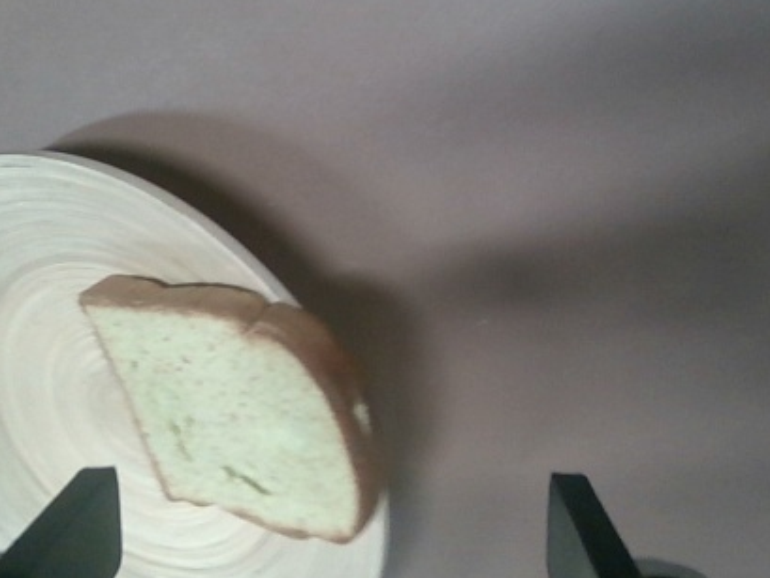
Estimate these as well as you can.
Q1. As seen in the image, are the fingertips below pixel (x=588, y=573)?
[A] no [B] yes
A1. [A]

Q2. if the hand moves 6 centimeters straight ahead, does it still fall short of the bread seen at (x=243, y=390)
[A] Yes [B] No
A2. [A]

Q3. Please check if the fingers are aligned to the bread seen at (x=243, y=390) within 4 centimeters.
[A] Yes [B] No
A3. [B]

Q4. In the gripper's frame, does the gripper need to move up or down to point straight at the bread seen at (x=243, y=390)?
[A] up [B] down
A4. [B]

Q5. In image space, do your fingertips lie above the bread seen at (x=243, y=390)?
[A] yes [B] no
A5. [B]

